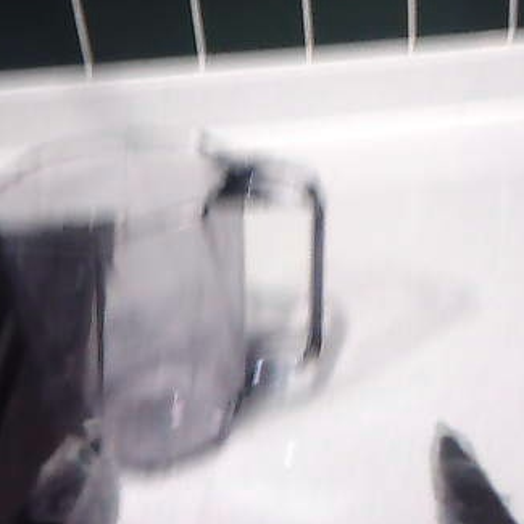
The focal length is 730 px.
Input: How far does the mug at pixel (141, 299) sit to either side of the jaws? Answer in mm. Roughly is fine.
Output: Maybe 57mm left.
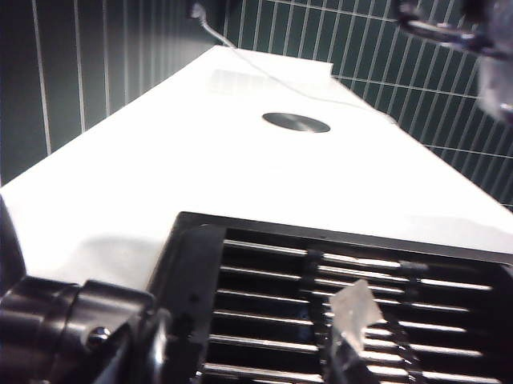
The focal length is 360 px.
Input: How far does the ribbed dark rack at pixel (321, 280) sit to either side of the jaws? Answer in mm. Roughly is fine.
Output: Maybe 69mm right.
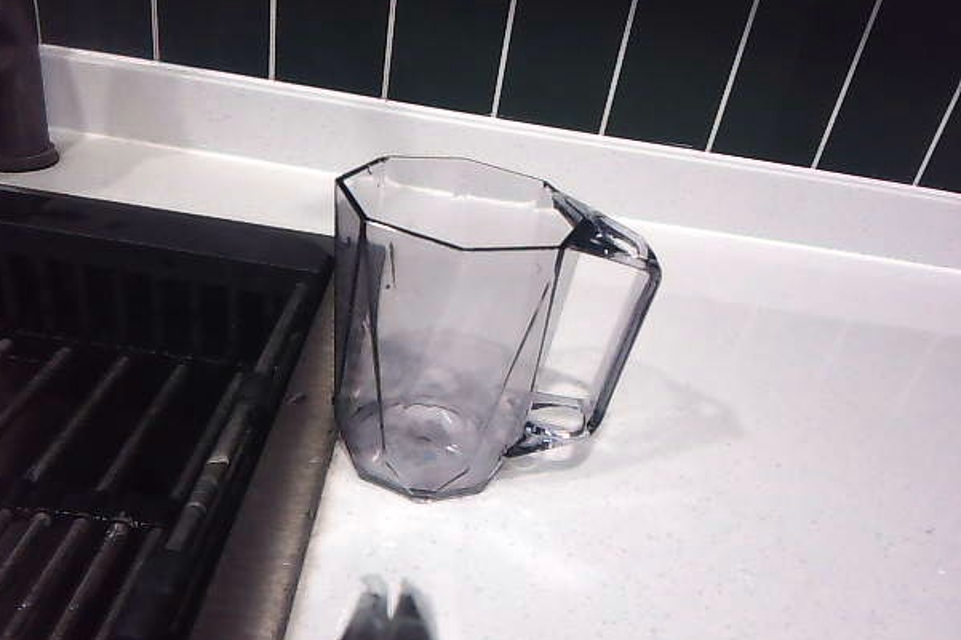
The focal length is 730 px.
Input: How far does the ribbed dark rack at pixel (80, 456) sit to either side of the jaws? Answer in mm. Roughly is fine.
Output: Maybe 170mm left.
